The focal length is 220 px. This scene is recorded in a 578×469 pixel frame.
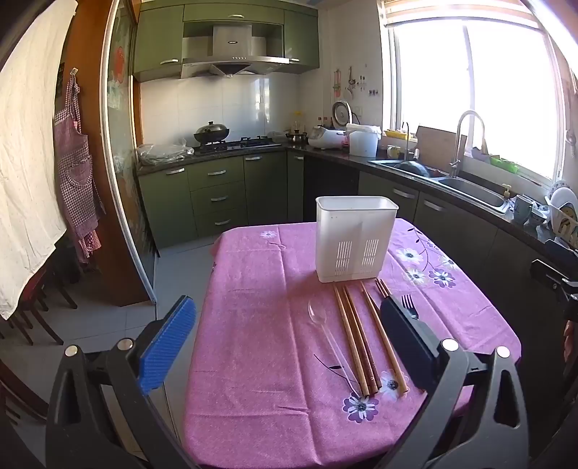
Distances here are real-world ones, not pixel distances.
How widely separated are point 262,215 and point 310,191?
55.3 cm

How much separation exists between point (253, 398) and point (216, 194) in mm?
1709

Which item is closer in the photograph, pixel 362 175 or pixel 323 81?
pixel 362 175

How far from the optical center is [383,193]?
1.054m

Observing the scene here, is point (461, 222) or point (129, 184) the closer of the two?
point (461, 222)

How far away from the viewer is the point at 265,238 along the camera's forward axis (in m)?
0.590

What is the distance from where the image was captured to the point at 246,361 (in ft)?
0.913

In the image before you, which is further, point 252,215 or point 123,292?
point 252,215

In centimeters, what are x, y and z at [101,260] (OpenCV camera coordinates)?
(-115.0, 14.8, 102.0)

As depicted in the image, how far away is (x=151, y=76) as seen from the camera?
4.288ft

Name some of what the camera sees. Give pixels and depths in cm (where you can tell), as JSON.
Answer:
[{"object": "tap", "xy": [454, 166], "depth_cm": 95.1}, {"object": "clear plastic spoon", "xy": [320, 321]}, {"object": "wok", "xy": [213, 134], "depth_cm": 164.8}, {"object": "white slotted utensil holder", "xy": [356, 238], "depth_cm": 37.6}, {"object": "black plastic fork", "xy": [408, 305]}, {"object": "pink flowered tablecloth", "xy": [260, 325], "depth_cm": 33.9}]

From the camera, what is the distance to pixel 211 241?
77.05 inches

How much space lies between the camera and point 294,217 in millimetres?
2067

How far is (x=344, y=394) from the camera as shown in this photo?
0.747 feet

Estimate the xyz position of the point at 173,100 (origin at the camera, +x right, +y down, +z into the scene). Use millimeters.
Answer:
(-1082, -1304, 1628)

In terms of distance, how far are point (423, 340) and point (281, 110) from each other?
8.402 ft

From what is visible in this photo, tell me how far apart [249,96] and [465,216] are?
218.7 centimetres

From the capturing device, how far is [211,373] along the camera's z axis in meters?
0.255
